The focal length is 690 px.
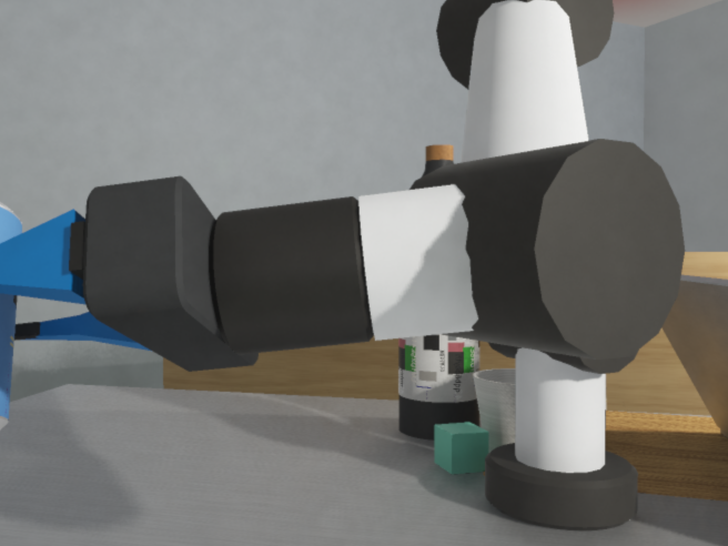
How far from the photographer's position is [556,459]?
518mm

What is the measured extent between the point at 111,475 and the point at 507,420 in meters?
0.356

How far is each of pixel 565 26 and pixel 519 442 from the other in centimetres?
30.1

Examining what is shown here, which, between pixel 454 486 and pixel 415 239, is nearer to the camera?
pixel 415 239

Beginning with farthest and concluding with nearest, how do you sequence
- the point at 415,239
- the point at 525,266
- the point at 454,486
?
the point at 454,486 → the point at 415,239 → the point at 525,266

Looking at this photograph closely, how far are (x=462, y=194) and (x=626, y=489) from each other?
1.046ft

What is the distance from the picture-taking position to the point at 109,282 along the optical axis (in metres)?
0.249

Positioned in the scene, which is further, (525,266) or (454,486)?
(454,486)

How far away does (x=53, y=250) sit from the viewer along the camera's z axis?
26.0cm

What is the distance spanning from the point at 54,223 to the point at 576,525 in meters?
0.404

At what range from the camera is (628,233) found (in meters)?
0.275

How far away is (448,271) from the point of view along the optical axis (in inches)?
11.03

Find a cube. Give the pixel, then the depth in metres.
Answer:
(461, 447), 0.618 metres

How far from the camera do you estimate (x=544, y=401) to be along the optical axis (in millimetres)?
520

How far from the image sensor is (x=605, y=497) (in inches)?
19.54

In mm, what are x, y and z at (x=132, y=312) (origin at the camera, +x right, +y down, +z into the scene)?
(-86, 15, 252)

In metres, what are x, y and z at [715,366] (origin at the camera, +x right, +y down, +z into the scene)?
(0.317, 0.085, 0.651)

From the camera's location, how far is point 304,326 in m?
0.289
